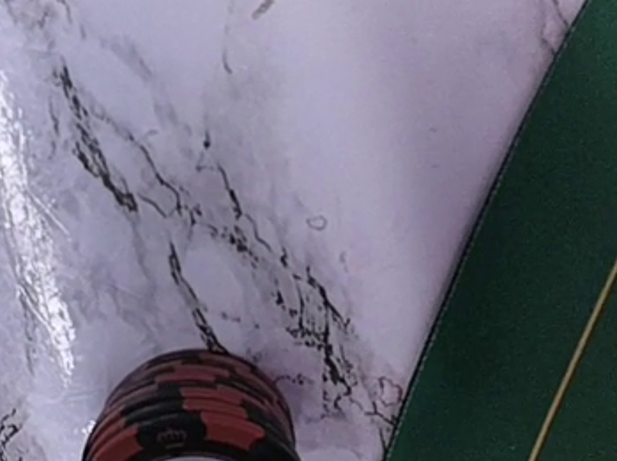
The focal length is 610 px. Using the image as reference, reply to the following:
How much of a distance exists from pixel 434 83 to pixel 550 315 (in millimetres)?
57

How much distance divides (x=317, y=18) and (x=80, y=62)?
45 millimetres

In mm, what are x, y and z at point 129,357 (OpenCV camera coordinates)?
(-35, 26, 117)

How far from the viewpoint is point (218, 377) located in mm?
105

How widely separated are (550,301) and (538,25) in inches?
2.29

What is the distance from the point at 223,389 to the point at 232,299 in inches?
0.89

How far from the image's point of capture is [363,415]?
0.419 ft

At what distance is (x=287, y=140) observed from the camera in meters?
0.114

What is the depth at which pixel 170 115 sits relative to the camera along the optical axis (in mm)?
109

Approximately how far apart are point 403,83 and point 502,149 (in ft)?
0.082

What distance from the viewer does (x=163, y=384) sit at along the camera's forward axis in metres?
0.100

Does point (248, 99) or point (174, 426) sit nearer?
point (174, 426)

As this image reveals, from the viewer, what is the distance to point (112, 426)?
94 mm

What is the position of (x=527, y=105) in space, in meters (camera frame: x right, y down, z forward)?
(0.046, -0.025, 0.120)

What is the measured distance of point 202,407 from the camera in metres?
0.093

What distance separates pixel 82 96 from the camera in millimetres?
106

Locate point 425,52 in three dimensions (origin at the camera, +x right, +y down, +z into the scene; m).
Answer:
(0.024, -0.034, 0.115)

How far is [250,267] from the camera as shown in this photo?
11.7cm

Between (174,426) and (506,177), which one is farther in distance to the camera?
(506,177)

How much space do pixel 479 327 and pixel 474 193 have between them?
0.093 ft
